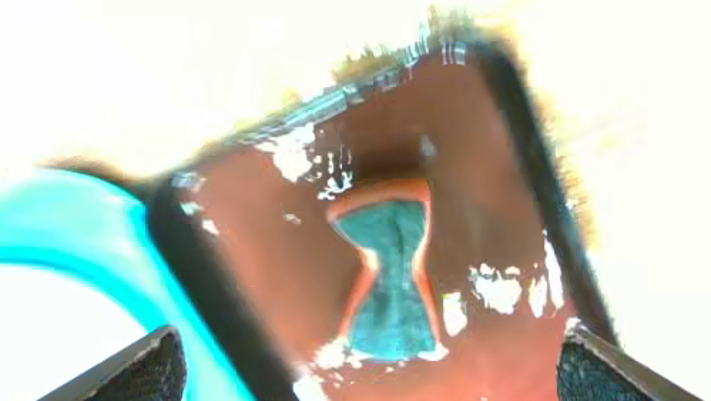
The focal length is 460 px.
in-plane offset from the gripper's centerline to the red-brown tray located at (374, 398): 0.2 cm right, 16.7 cm down
the red-brown tray located at (374, 398) along-axis offset from the gripper tips: 13.0 cm
